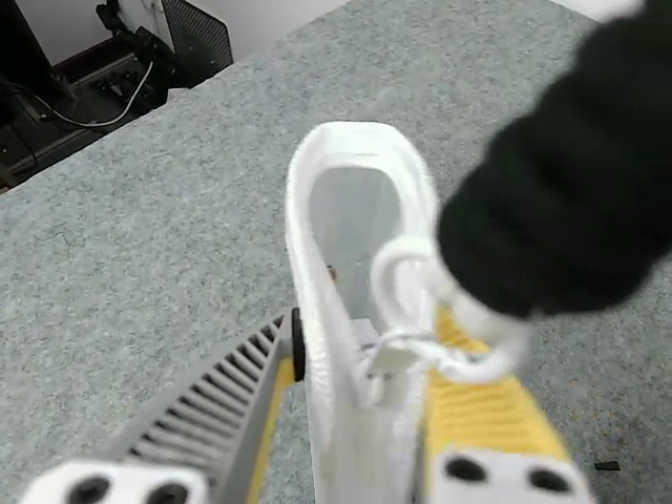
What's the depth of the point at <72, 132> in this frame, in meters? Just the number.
1.519
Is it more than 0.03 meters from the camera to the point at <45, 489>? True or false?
true
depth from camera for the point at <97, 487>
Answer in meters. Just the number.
0.071
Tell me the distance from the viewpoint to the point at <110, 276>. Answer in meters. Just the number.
0.374
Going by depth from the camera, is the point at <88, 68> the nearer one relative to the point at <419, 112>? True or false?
false
